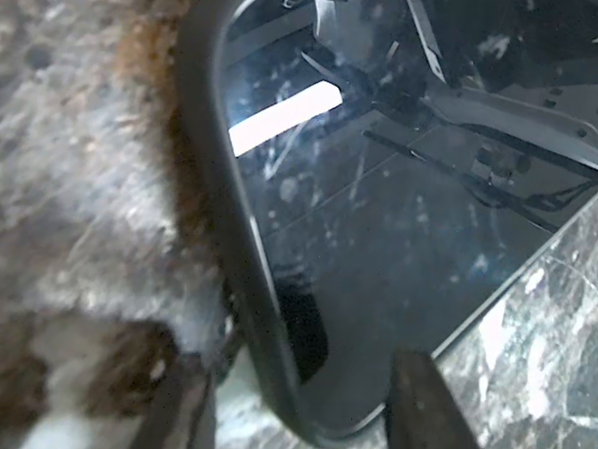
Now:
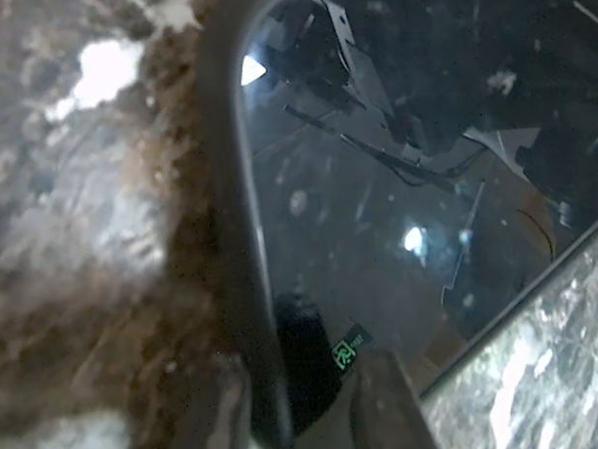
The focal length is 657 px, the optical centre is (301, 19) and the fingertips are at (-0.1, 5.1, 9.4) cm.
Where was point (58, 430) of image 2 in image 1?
[56, 300]
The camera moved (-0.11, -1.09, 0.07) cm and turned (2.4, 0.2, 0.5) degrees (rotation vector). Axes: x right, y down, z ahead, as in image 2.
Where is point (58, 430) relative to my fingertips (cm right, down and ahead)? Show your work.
Match in image 1: (56, 300)
Lens distortion: small
With the camera's turn undone = (56, 300) rotated by (-2.4, -0.2, -0.5) degrees = (51, 336)
Parallax in y = 336 − 430 = -94 px
Pixels from centre = 336 − 19 = 317 px
Depth = (focal length × move down − pixels from centre × move ahead) / parallax = (657 × (-1.09) − 317 × 0.07) / (-94) = (-716.13 − 22.19) / (-94) = -738.32 / (-94) = 7.9 cm
Right of the camera ≈ -2.9 cm
Down from the camera ≈ 4.6 cm
From the fingertips = (right, down, depth) − fingertips = (-2.9, 4.6, 7.9) − (-0.1, 5.1, 9.4) = (-2.8, -0.5, -1.5) cm
Between the fingers? maybe
